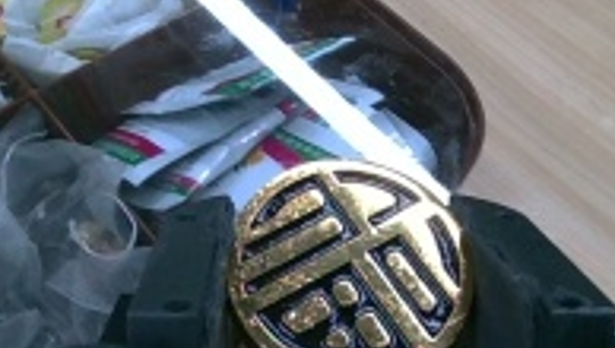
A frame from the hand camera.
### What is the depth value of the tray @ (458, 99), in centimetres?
Looking through the camera, the tray @ (458, 99) is about 25.9 cm away.

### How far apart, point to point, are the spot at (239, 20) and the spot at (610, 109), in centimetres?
A string stretched from the spot at (239, 20) to the spot at (610, 109) would measure 18.5 cm.

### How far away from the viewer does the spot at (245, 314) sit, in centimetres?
The spot at (245, 314) lies at roughly 8.9 cm from the camera.

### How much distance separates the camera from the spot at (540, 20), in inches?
The depth of the spot at (540, 20) is 14.6 in.

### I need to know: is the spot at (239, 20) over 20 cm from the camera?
Yes.

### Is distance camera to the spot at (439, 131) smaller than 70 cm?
Yes.

